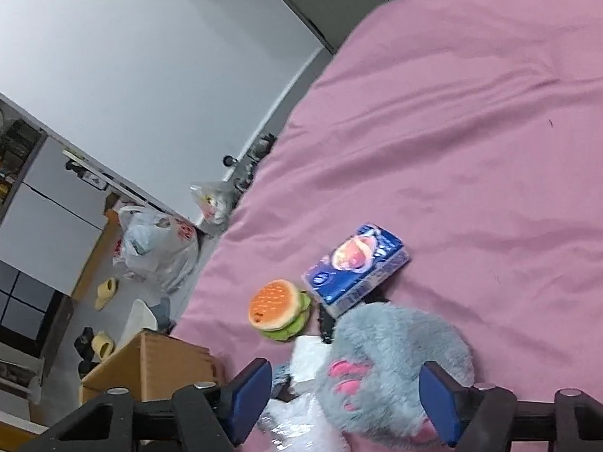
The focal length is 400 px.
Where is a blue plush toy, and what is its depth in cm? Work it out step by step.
Location: (367, 390)
Edge pixels: (374, 439), (419, 311)
Apparent span = √((419 - 374)² + (439 - 311)²) = 136 px
True span ≈ 7.7 cm
Distance from the camera = focal length · true span / apparent span = 400 · 7.7 / 136 = 22.6 cm
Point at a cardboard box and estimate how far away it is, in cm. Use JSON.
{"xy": [156, 364], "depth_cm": 30.9}
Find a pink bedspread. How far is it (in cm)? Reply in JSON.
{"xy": [557, 142], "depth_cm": 25.4}
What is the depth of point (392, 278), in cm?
30.1
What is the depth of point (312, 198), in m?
0.396
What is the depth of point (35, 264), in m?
1.867
